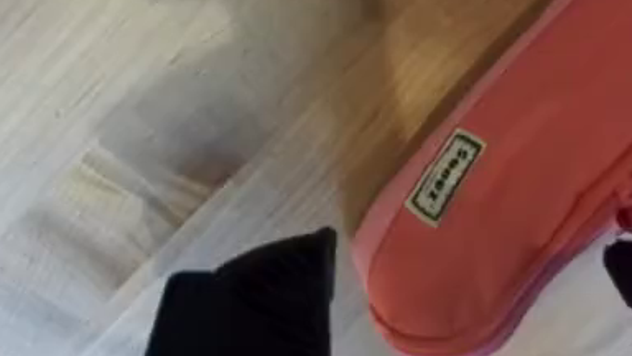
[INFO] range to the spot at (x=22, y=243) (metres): 0.24
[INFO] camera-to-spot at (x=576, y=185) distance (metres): 0.18
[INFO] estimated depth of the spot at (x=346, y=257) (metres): 0.27
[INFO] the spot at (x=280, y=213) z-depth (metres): 0.26
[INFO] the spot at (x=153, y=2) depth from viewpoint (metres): 0.23
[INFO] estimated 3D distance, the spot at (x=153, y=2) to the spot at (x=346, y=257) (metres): 0.13
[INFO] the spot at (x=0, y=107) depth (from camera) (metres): 0.23
